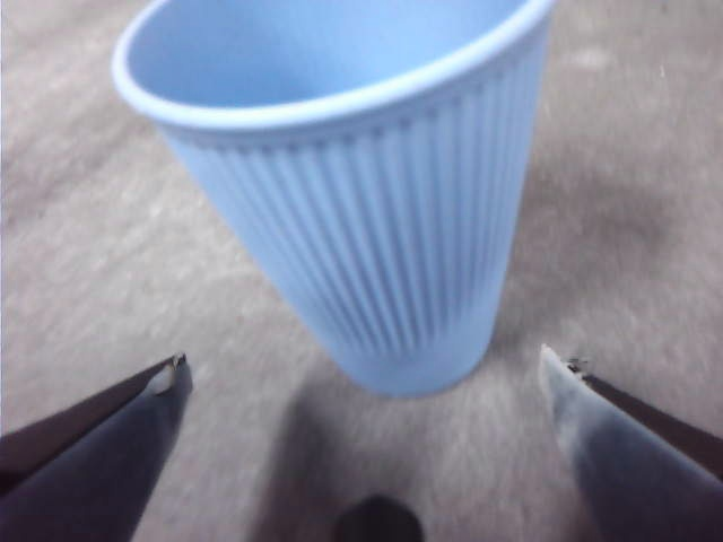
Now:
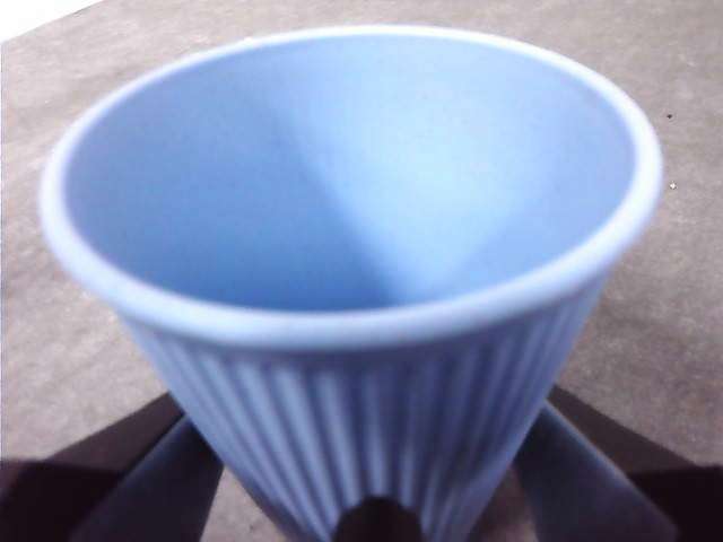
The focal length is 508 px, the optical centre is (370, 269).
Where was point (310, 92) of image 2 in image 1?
out of view
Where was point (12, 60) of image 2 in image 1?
out of view
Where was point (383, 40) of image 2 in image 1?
out of view
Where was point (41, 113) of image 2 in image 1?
[52, 40]
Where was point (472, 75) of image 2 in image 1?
out of view
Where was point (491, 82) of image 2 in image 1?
out of view
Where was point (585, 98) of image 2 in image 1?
out of view
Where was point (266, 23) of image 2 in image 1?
out of view
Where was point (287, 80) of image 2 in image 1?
out of view
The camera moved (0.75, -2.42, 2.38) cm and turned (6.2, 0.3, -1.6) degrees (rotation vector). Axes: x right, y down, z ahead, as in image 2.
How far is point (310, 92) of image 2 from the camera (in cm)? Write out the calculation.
Match in image 1: out of view, so can't triangulate
Depth ≈ 10.3 cm
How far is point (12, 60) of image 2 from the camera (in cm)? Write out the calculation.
Match in image 1: out of view, so can't triangulate
Depth ≈ 58.4 cm
